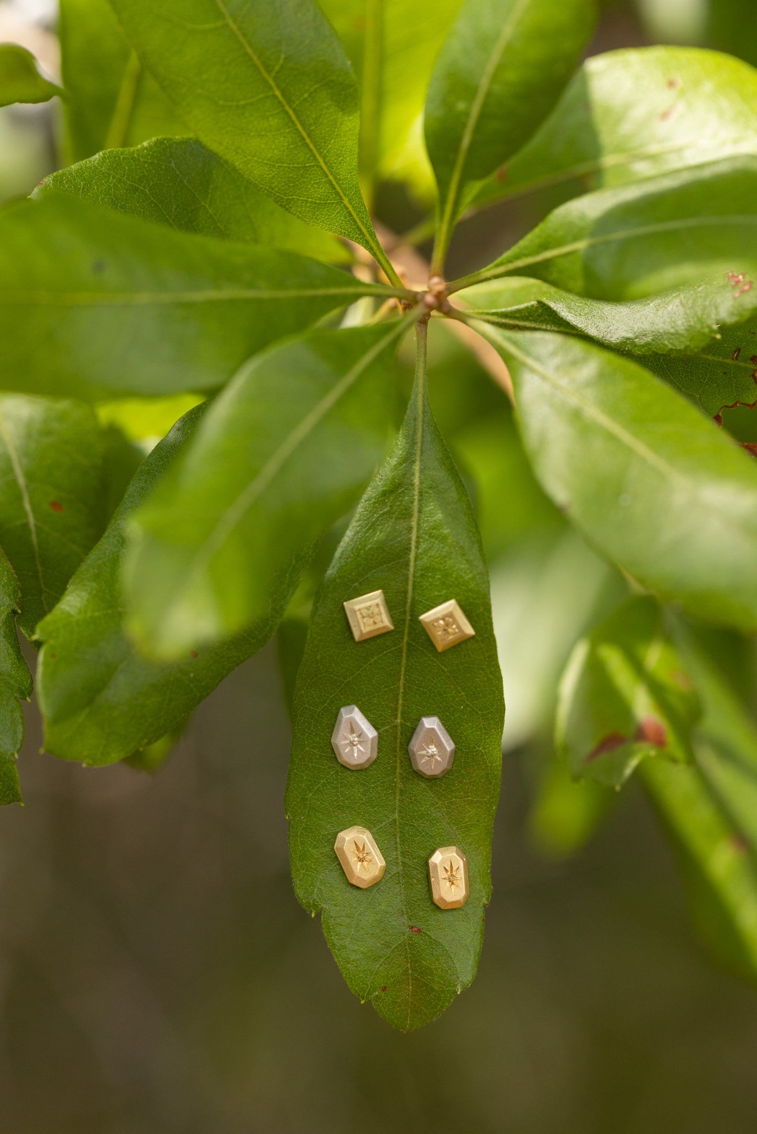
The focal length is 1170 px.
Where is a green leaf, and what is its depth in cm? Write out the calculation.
Pixel: (395, 698)
Endpoints: (391, 1020), (422, 371)
Size in the image = √((422 - 391)² + (1020 - 371)²) = 650 px
Actual size ≈ 7.3 cm
Distance = focal length × actual size / size in the image = 1170 × 7.3 / 650 = 13.1 cm
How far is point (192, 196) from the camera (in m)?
0.133
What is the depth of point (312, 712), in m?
0.131
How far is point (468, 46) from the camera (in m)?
0.121
